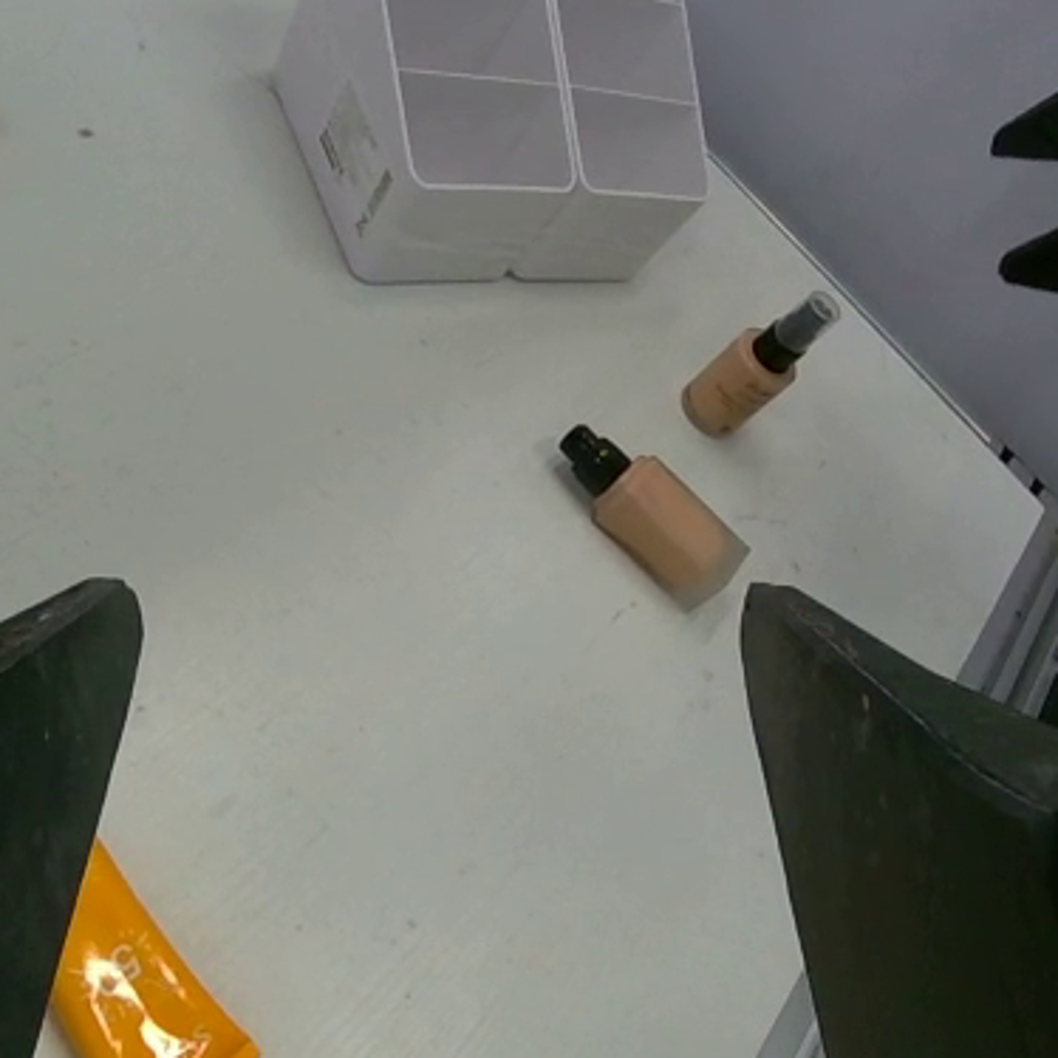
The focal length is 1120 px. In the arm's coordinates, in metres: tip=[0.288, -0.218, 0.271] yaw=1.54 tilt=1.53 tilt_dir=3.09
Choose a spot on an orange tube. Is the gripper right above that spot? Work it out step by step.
Orange tube: pixel (159, 1045)
Spot straight below the gripper: (87, 978)
Gap right in the picture ≈ 0.024 m
Gap up in the picture ≈ -0.015 m
Picture right, in the arm's axes = (cos(yaw), sin(yaw)) = (cos(1.54), sin(1.54)) = (0.031, 1.000)
Picture up, in the arm's axes = (-sin(yaw), cos(yaw)) = (-1.000, 0.031)
Move = gap right × picture right + gap up × picture up = 0.024 × (0.031, 1.000) + (-0.015) × (-1.000, 0.031) = (0.016, 0.024) m
Target = tip + move = (0.288, -0.218) + (0.016, 0.024) = (0.304, -0.194) m
Distance to move = √(0.016² + 0.024²) = 0.029 m
Lined up (within 0.02 m)? 0.029 ≥ 0.02, so no
